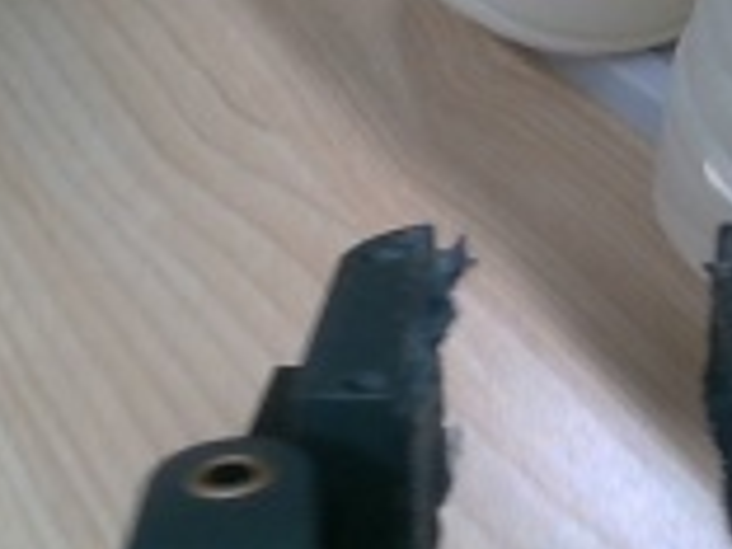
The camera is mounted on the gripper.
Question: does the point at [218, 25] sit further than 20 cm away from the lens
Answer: yes

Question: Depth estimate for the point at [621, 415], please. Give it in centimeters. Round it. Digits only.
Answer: 17

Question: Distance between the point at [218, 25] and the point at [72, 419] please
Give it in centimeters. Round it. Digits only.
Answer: 10

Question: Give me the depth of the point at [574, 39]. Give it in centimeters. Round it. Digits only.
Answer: 19

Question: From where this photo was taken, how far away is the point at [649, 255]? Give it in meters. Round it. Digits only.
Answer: 0.19

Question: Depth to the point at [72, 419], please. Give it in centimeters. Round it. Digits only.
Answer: 20

